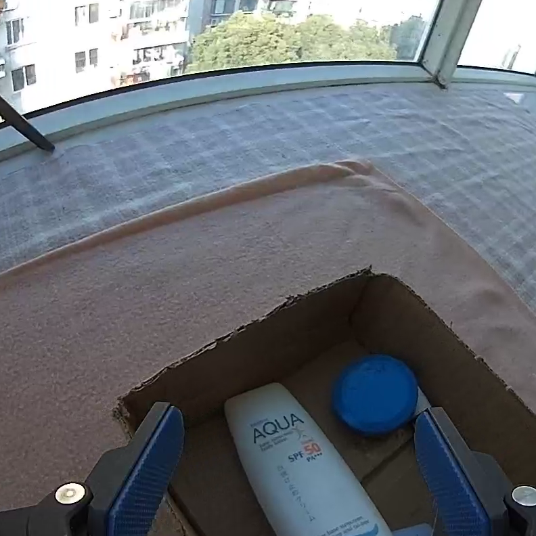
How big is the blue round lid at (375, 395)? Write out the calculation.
True span ~ 4.9 cm
Opposite edges: (357, 359), (393, 432)
Span in pixels = sqrt((393 - 357)**2 + (432 - 359)**2) = 81 px
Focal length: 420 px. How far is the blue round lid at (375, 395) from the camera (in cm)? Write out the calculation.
Distance from the camera = focal length * true span / span in pixels = 420 * 4.9 / 81 = 25.4 cm
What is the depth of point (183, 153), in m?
0.396
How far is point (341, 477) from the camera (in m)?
0.184
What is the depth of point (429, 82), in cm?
72.1
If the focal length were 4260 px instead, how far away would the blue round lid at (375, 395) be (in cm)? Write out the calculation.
Distance from the camera = focal length * true span / span in pixels = 4260 * 4.9 / 81 = 257.7 cm
